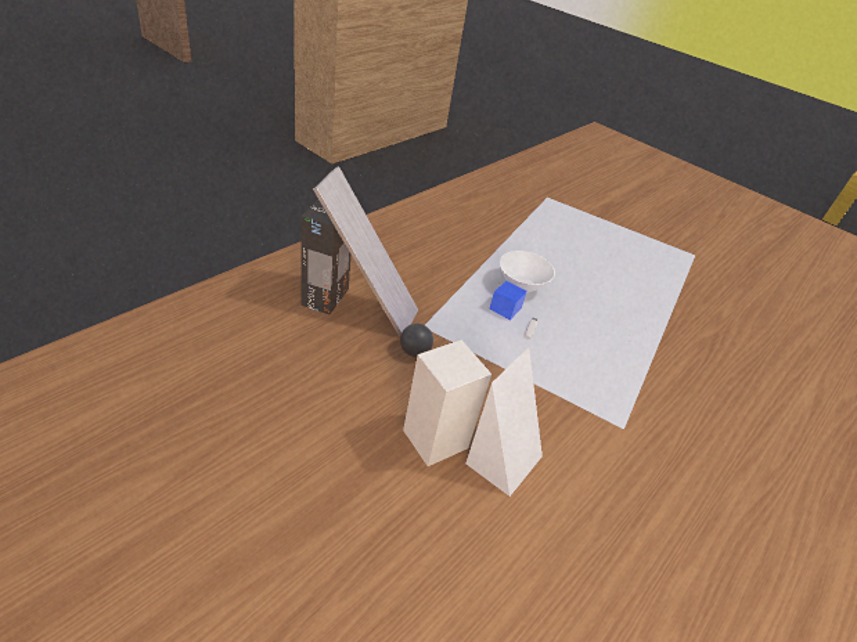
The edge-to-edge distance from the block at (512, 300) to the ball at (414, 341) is 12 cm.
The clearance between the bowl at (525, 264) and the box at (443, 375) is 25 cm.
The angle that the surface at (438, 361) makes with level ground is 0 deg.
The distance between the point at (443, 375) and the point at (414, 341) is 16 cm.
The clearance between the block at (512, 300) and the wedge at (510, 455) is 19 cm.
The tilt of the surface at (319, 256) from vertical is 0 deg.
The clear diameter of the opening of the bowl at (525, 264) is 8 cm.
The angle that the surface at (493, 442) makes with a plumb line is 1 deg.
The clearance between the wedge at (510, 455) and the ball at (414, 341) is 13 cm.
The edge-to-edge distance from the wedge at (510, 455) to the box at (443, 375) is 1 cm.
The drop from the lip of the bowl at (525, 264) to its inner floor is 3 cm.
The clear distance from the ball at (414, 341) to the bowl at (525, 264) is 17 cm.
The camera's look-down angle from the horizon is 41 deg.
